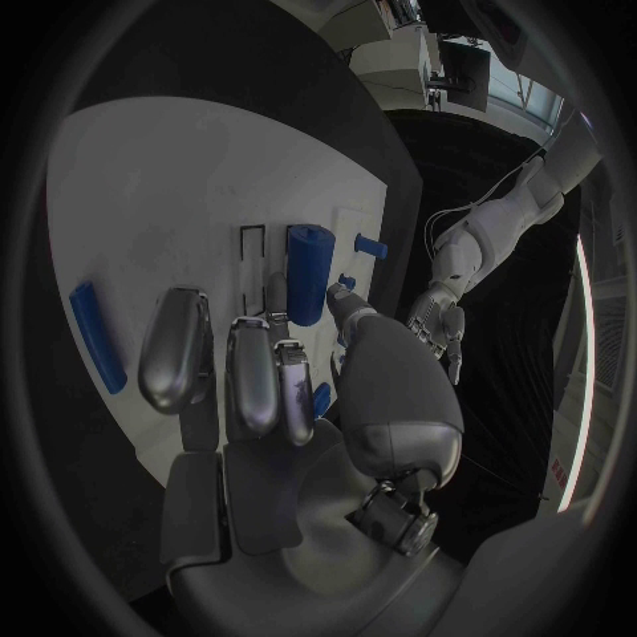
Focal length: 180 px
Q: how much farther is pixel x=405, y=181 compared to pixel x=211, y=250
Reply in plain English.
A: About 9.7 inches further away.
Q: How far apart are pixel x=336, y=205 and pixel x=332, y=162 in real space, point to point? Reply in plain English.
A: Straight line: 1.5 inches.
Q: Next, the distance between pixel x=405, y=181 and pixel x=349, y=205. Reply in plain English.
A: About 10.7 inches, straight-line.
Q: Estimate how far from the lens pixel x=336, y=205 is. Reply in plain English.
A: Roughly 7.3 inches from the viewpoint.
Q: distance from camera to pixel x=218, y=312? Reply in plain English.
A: I'd estimate 4.8 inches.
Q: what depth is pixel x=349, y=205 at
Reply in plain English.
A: I'd estimate 8.1 inches.
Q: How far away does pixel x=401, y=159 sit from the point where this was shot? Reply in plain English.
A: It's 11.9 inches away.
